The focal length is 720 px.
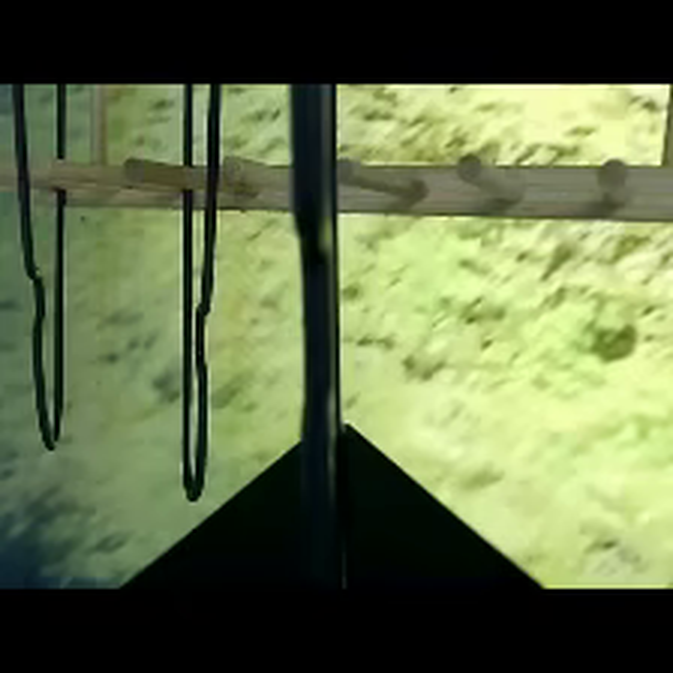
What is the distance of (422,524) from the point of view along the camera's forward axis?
0.425 ft

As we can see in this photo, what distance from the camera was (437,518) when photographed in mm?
132

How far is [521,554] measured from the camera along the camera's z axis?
1.010ft
